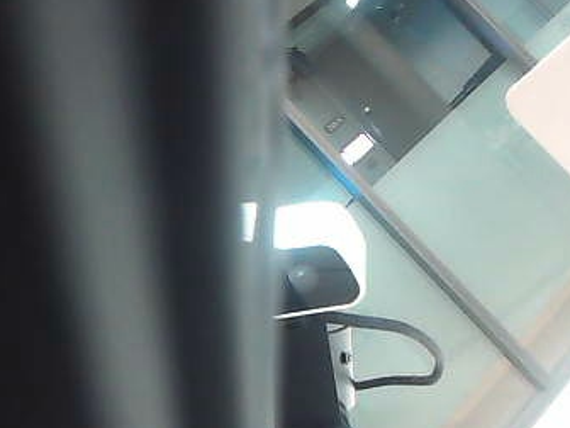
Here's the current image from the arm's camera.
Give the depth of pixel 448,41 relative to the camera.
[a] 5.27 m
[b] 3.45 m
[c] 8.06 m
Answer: [b]
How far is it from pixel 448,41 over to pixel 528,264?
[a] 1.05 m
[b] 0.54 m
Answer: [a]
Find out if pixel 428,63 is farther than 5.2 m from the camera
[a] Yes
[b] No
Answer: [b]
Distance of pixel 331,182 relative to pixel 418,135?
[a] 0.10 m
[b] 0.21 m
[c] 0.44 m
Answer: [c]
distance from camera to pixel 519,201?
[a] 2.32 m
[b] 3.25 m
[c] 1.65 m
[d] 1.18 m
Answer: [b]
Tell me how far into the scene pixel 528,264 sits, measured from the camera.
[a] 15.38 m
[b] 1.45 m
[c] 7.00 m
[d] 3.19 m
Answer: [d]
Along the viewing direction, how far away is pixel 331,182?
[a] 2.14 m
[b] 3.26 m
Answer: [b]
